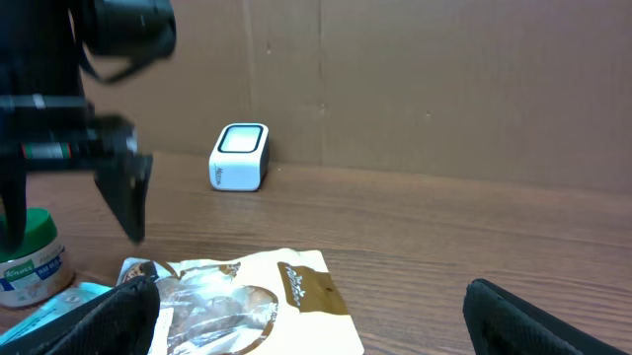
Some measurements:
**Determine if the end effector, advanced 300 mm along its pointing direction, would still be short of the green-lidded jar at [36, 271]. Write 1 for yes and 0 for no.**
0

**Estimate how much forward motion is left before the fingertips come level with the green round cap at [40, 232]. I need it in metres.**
about 0.196 m

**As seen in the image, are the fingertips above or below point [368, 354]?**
above

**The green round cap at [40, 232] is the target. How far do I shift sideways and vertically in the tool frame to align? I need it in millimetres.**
left: 279 mm; down: 115 mm

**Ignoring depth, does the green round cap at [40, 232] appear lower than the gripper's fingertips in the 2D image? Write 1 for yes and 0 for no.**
0

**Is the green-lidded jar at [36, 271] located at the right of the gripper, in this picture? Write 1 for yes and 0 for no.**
0

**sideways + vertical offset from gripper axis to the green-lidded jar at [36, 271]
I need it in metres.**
left: 0.283 m; down: 0.151 m

